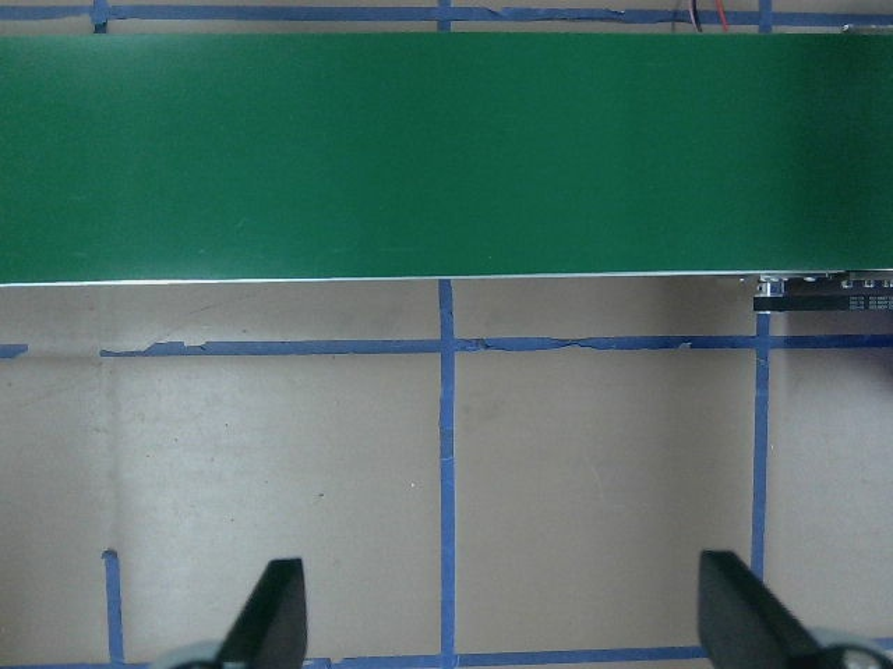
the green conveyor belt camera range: 0.39 m
